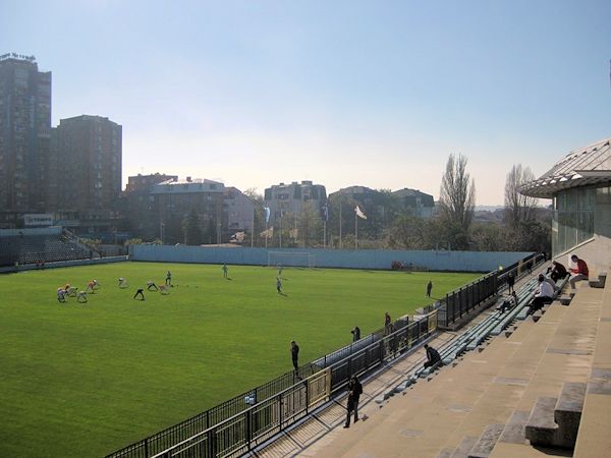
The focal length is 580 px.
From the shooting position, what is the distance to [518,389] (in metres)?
10.7

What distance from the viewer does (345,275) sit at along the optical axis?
2271 inches

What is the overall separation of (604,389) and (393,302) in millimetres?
31485

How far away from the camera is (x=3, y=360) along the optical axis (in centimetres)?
2139

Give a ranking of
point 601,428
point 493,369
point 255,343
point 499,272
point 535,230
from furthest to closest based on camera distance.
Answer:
point 535,230, point 499,272, point 255,343, point 493,369, point 601,428

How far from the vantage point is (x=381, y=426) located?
39.3 ft

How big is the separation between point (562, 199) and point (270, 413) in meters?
22.6

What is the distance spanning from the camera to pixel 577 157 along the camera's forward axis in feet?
94.9

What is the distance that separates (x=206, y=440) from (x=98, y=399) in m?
6.18

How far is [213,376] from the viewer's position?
63.8 feet

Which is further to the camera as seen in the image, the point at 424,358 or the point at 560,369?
the point at 424,358

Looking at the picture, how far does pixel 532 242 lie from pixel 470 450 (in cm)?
6774

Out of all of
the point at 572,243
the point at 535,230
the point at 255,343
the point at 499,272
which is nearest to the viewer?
the point at 255,343

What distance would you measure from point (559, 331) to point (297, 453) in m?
6.41

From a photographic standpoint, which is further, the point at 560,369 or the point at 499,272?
the point at 499,272

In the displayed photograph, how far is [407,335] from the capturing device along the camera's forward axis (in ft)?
78.0

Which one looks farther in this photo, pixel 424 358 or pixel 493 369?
pixel 424 358

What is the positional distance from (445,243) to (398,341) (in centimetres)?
5221

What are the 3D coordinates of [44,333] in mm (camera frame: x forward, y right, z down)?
(26922, -12046, 4814)

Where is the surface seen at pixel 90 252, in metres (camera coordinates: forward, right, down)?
(77.88, -28.73, 3.19)

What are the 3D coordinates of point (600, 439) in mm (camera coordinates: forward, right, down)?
(5254, 2653, 1893)

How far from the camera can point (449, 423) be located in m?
11.0

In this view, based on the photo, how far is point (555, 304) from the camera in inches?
751
